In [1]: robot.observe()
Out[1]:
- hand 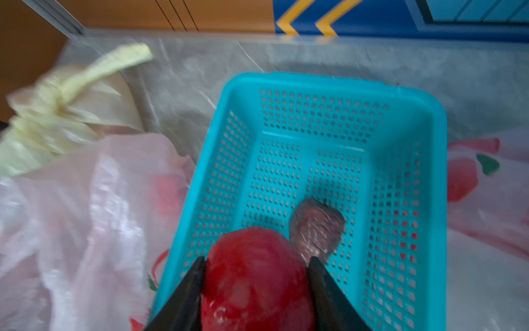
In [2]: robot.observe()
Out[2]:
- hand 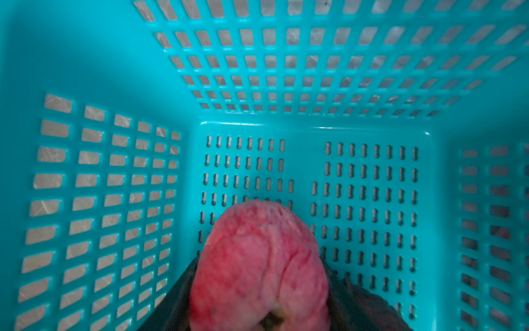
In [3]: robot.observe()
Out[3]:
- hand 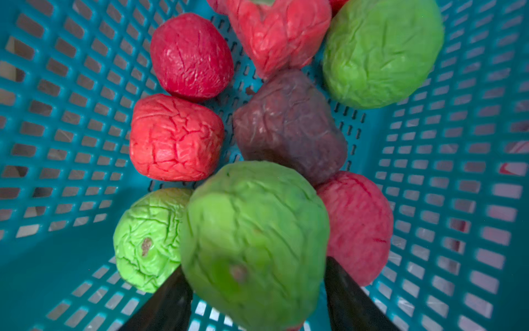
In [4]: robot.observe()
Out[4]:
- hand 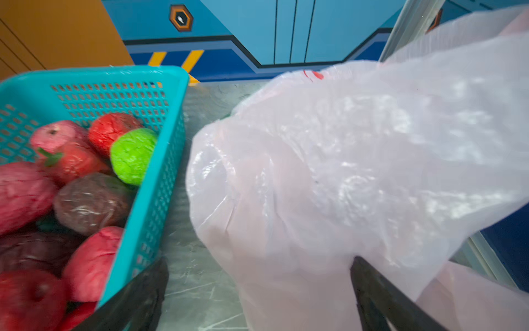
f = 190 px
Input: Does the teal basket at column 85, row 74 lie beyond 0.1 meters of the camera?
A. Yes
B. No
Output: A
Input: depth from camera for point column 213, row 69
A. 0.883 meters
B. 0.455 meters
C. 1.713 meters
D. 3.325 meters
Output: B
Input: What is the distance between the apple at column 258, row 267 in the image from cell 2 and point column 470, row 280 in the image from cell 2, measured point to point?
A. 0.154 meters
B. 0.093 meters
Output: A
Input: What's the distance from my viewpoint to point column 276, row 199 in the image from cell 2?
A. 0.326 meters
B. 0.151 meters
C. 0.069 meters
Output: B
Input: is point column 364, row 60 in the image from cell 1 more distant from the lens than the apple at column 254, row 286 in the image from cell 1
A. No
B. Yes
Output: B
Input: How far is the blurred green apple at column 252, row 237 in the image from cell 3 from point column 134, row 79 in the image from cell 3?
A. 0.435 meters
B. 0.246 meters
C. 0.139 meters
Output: C
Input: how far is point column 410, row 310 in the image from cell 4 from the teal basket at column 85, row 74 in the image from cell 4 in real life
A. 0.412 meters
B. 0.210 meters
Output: A
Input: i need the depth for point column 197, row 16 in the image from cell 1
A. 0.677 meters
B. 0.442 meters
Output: B
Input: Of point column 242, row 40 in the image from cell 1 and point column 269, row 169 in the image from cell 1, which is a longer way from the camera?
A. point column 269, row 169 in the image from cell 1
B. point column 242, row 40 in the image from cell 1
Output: B
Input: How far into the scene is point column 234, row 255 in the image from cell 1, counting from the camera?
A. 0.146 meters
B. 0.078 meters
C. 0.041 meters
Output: B
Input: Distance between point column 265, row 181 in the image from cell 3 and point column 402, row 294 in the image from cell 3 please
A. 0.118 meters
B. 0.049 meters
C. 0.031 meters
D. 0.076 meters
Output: A
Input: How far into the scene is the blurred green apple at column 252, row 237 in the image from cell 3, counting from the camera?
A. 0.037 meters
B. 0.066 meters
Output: B
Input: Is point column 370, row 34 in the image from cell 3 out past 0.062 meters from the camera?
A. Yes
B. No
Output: A
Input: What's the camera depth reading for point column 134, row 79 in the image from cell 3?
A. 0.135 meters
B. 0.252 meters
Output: A
